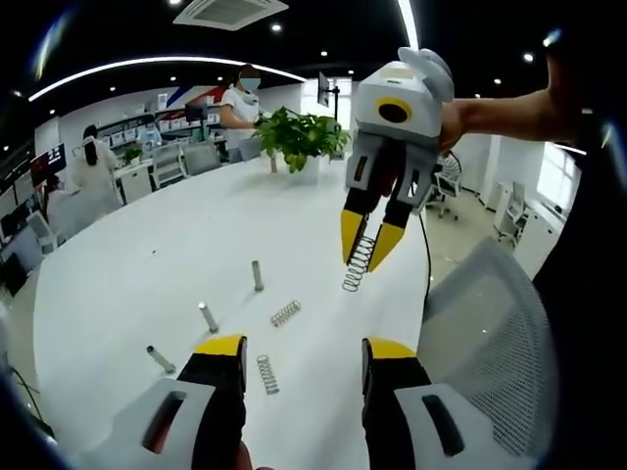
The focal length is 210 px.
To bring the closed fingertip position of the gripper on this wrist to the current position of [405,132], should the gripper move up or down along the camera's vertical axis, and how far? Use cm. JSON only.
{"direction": "up", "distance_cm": 15.4}

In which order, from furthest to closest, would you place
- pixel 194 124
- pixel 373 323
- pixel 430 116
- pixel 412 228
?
pixel 194 124 > pixel 412 228 > pixel 373 323 > pixel 430 116

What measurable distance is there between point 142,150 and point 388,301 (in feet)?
12.680

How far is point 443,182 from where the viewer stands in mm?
2323

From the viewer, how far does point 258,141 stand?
4.800 feet

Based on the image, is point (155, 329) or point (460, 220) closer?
point (155, 329)

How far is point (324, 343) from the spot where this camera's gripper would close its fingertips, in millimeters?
167

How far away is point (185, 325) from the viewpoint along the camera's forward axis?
26.4 cm

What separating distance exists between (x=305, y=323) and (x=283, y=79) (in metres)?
6.857

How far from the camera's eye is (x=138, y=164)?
2.192 meters

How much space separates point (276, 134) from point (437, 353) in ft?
2.699

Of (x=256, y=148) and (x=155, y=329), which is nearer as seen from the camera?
(x=155, y=329)

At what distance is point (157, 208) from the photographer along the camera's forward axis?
0.650 metres

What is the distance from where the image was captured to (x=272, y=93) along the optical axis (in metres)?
5.207

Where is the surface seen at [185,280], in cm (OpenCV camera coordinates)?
(-23.8, 7.0, 34.6)

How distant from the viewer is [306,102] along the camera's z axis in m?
4.949

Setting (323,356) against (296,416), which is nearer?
(296,416)

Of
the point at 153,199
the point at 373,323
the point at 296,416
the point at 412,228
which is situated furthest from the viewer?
the point at 153,199

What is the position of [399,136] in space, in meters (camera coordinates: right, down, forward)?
(0.081, -0.097, 0.155)

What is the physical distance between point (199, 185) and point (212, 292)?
2.442 ft

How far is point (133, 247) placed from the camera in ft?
1.397

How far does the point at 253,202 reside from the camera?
0.673 m

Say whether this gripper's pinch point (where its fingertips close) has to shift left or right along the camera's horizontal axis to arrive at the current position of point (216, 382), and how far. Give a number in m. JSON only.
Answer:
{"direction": "left", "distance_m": 0.037}

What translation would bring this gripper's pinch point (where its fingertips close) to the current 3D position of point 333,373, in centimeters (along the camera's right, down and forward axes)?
(2.7, 10.3, 10.7)

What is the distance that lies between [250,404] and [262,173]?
1023 mm

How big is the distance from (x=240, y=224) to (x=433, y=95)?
520 millimetres

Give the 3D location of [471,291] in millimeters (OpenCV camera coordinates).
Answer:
(253, 73, 242)
